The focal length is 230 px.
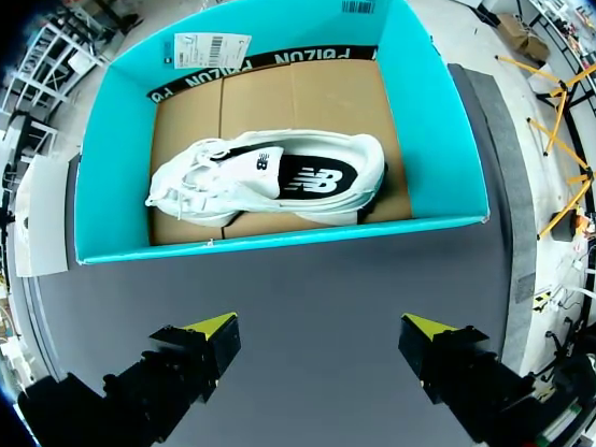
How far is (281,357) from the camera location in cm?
28.4

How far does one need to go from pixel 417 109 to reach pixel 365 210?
142 mm

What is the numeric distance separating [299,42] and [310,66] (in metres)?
0.05

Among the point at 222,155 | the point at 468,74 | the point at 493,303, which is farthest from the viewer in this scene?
the point at 468,74

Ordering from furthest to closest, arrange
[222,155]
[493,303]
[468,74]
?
[468,74] → [493,303] → [222,155]

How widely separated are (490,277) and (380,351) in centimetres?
21.1

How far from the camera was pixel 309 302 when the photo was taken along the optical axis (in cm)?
28.4

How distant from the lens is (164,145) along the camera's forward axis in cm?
31.8

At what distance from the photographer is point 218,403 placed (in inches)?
11.49

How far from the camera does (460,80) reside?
27.4 cm

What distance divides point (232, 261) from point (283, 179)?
0.14 m

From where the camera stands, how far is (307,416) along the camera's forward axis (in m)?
0.27

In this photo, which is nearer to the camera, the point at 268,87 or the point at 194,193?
the point at 194,193

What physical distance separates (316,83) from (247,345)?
0.40 meters

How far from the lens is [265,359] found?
0.29 metres

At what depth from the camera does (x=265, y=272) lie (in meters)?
0.29

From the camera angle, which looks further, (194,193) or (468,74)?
(468,74)

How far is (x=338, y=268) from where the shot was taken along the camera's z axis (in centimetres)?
28.2

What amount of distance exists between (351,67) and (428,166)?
214 mm

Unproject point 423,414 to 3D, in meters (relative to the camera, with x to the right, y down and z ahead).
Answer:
(0.215, 0.343, 0.247)

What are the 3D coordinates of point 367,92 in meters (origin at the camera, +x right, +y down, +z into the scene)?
(0.098, -0.197, 0.285)

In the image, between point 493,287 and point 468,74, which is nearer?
point 493,287

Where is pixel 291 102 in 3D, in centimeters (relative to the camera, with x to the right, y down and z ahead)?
(-1.4, -17.7, 29.8)
